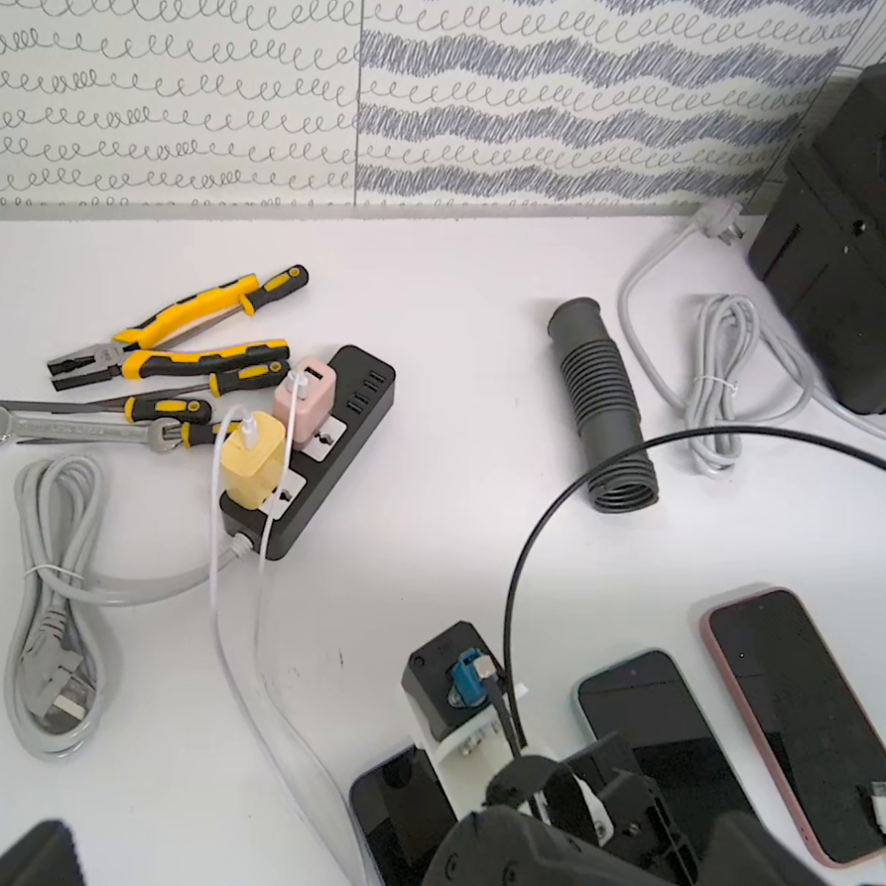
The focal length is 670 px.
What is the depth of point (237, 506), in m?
0.431
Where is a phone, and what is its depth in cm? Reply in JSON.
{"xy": [814, 733], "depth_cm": 41.2}
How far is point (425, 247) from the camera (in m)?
0.608
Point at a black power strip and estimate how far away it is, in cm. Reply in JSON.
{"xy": [363, 374], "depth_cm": 49.2}
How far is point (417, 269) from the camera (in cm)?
59.4
